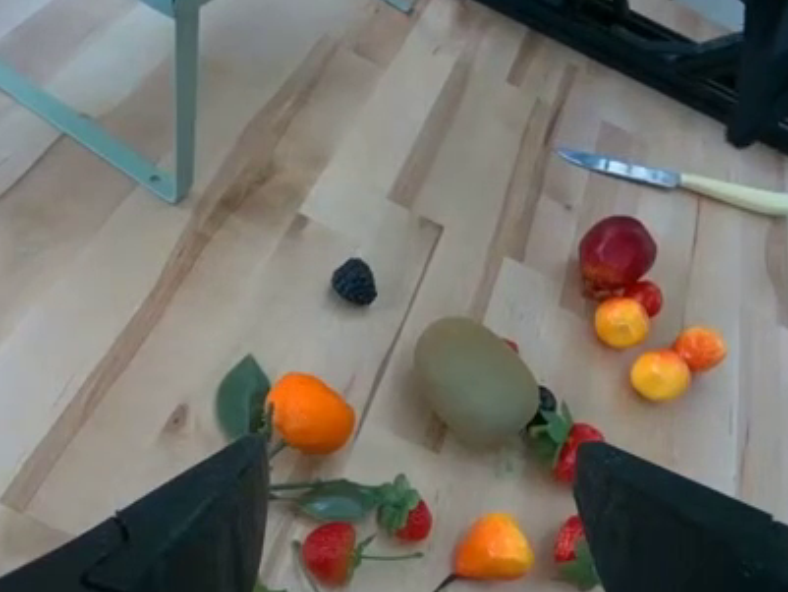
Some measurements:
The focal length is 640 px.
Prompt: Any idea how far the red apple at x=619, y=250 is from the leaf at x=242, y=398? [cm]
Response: 25.3 cm

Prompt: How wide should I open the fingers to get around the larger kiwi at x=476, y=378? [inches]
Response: 2.8 in

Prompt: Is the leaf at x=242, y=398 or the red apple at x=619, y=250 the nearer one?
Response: the leaf

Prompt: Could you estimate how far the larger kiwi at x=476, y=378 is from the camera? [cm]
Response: 31.9 cm

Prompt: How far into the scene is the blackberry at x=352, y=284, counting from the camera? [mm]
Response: 357 mm

